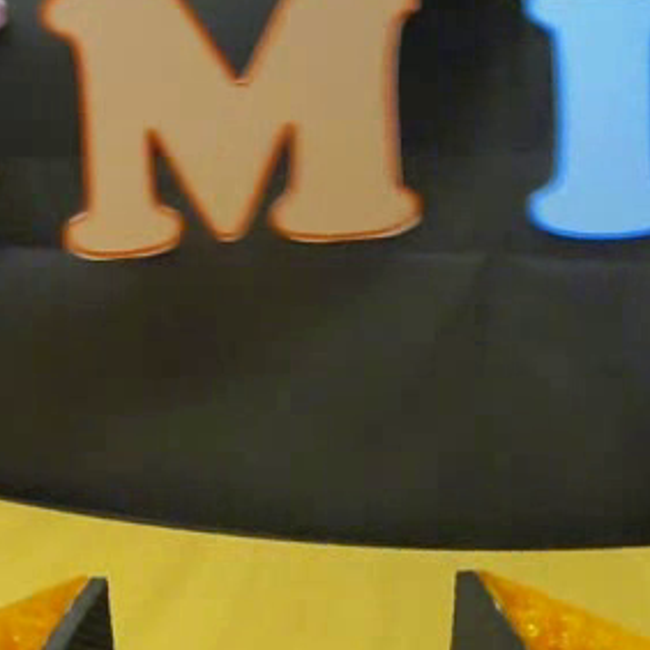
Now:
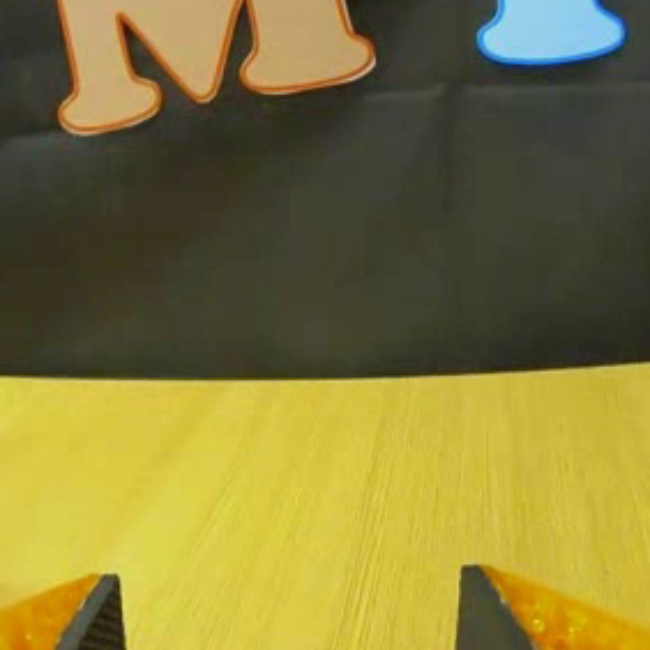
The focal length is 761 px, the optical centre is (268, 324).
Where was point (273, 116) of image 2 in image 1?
[300, 263]
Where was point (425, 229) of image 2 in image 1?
[444, 402]
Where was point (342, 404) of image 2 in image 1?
[334, 583]
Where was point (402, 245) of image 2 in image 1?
[417, 417]
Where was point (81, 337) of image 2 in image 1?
[51, 472]
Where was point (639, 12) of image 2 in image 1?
out of view
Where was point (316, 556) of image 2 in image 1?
out of view
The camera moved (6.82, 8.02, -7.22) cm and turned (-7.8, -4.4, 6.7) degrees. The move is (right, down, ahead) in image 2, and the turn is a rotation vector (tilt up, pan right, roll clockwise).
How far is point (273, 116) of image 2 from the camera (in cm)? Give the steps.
Match in image 1: (300, 263)
Lens distortion: too large to triangulate
Estimated depth ≈ 78.9 cm
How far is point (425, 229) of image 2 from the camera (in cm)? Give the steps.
Match in image 1: (444, 402)
Lens distortion: too large to triangulate
Estimated depth ≈ 81.5 cm
